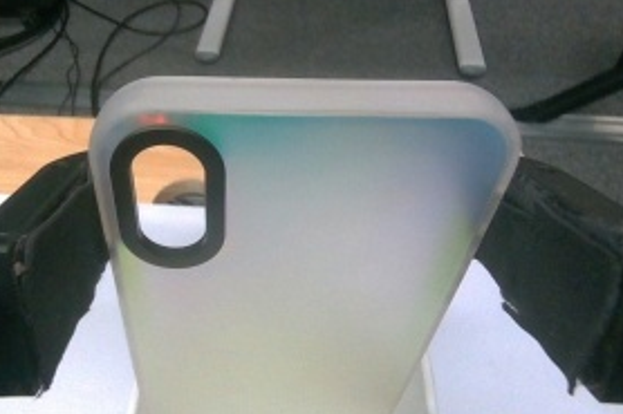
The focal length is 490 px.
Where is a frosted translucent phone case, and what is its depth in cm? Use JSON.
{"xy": [281, 316], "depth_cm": 9.4}
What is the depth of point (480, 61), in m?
1.322
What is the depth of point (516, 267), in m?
0.083
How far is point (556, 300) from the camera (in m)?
0.074
